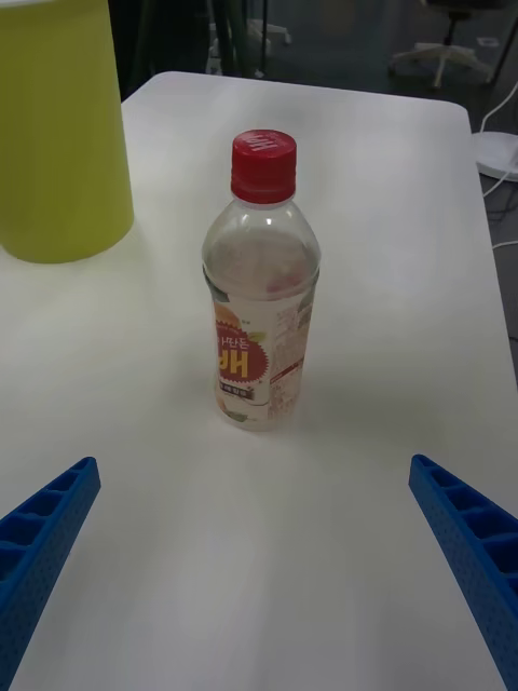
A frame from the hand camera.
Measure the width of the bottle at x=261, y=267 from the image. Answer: 6.1 cm or so.
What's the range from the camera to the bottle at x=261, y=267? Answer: Roughly 21.7 cm from the viewpoint.
